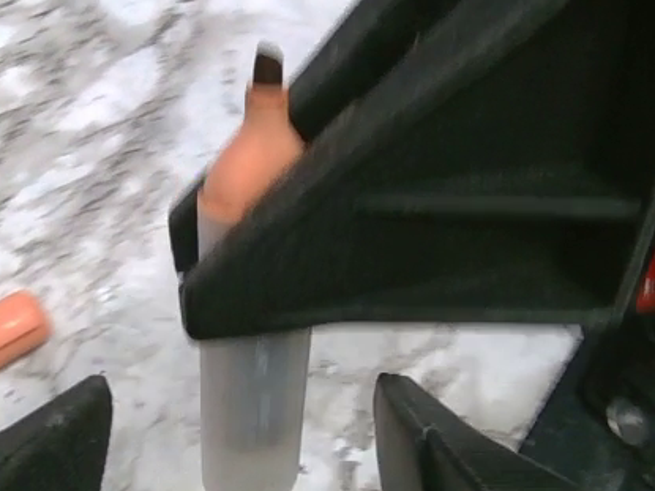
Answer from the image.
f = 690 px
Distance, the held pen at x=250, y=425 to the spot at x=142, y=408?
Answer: 17.0 centimeters
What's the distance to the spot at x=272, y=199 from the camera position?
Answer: 11.6 centimeters
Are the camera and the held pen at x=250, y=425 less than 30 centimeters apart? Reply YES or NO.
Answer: YES
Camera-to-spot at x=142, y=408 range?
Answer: 29.4 centimeters
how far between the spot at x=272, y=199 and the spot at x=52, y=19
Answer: 28.6 centimeters
